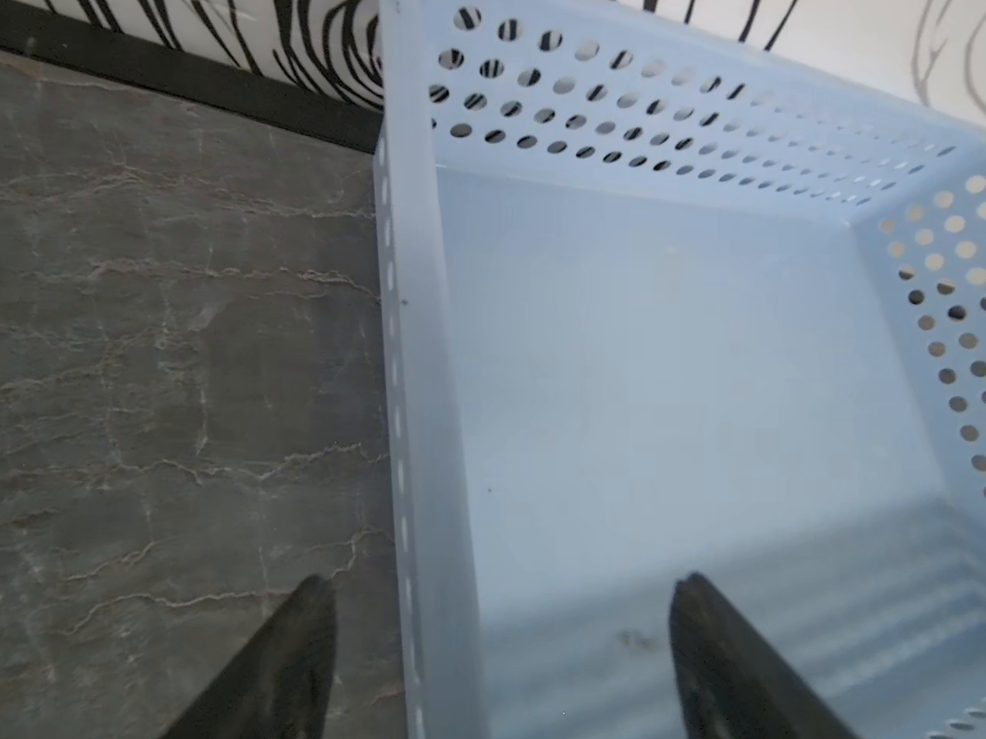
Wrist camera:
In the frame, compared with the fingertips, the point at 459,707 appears lower.
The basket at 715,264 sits 21.3 centimeters from the gripper's fingertips.
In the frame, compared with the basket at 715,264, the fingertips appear lower.
